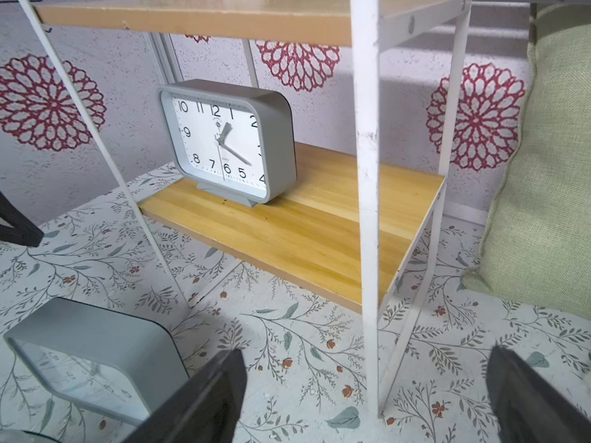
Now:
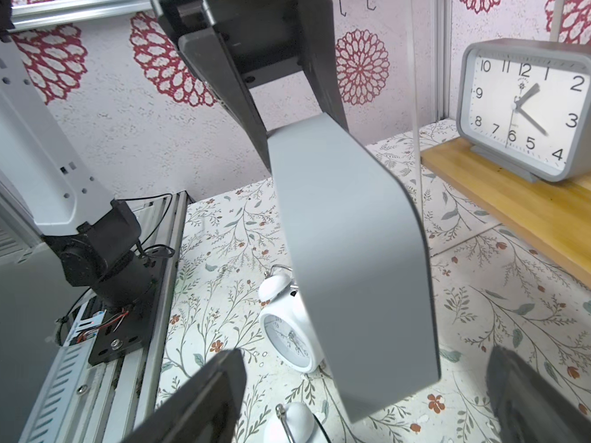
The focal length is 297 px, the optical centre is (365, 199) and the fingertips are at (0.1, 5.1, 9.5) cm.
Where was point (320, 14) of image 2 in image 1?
out of view
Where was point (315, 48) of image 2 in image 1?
out of view
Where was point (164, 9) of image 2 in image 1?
out of view
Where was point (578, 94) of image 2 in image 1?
[256, 130]
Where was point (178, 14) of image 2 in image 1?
out of view
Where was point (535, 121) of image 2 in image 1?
[237, 154]
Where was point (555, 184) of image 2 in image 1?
[269, 204]
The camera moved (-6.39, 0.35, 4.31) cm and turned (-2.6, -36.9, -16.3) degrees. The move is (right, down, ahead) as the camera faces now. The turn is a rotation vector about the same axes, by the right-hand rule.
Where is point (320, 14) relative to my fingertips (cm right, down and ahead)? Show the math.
In image 1: out of view, so can't triangulate
Depth ≈ 16.4 cm
Right of the camera ≈ -2.5 cm
Down from the camera ≈ -9.6 cm
Offset = (right, down, depth) − fingertips = (-2.5, -9.6, 16.4) − (0.1, 5.1, 9.5) = (-2.6, -14.7, 6.9) cm
Would closing now pinch that exact spot? no
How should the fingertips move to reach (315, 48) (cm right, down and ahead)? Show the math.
In image 1: out of view, so can't triangulate
Depth ≈ 17.0 cm
Right of the camera ≈ -2.9 cm
Down from the camera ≈ -8.1 cm
Offset = (right, down, depth) − fingertips = (-2.9, -8.1, 17.0) − (0.1, 5.1, 9.5) = (-3.0, -13.2, 7.5) cm
Would closing now pinch that exact spot? no
